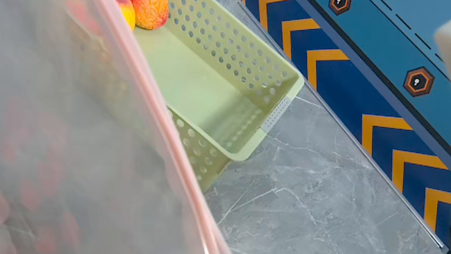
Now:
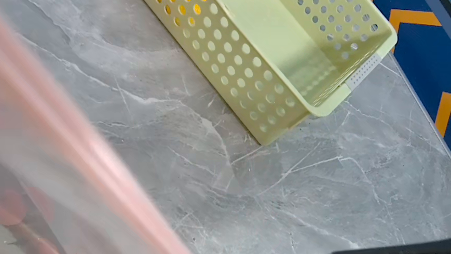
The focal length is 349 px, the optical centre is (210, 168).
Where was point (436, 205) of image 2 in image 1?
[369, 216]
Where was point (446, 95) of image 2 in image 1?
[365, 117]
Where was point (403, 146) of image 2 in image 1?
[332, 169]
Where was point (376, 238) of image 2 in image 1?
out of view
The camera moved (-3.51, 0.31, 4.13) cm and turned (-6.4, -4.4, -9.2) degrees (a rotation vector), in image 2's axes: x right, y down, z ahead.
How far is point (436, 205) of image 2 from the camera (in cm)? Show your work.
In image 1: (369, 216)
Lens distortion: small
Without the rotation = (369, 216) rotated by (6.4, 4.4, 9.2) degrees = (393, 205)
Parallax in x = 393 - 436 = -43 px
Pixels from centre = 393 - 210 = 183 px
Depth = (focal length * move right - pixels from centre * move ahead) / parallax = (349 * (-3.51) - 183 * 4.13) / (-43) = (-1224.99 - 755.79) / (-43) = -1980.78 / (-43) = 46.1 cm
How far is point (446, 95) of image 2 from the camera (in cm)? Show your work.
In image 1: (365, 117)
Lens distortion: small, but non-square pixels can throw off triangulation
Depth: about 58.8 cm
